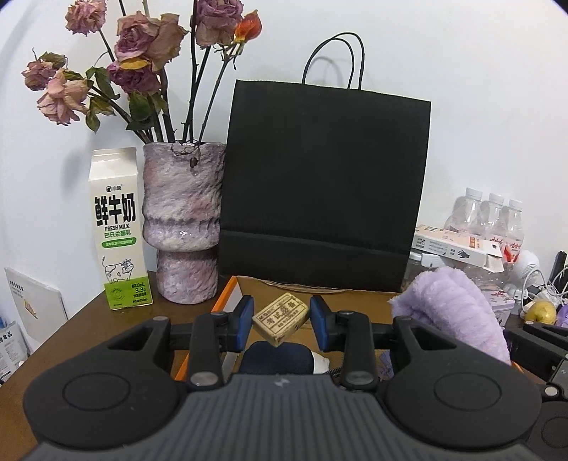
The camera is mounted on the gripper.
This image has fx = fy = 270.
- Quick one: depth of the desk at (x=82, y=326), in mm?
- about 278mm
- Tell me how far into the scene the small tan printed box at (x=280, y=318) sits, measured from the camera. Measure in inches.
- about 5.1in
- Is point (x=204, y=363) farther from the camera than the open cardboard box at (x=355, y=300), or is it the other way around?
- the open cardboard box at (x=355, y=300)
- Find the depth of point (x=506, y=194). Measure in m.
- about 0.384m
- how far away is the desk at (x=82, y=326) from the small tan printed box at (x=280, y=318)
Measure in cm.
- about 32.9cm
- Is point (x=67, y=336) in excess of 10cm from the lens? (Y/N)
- Y
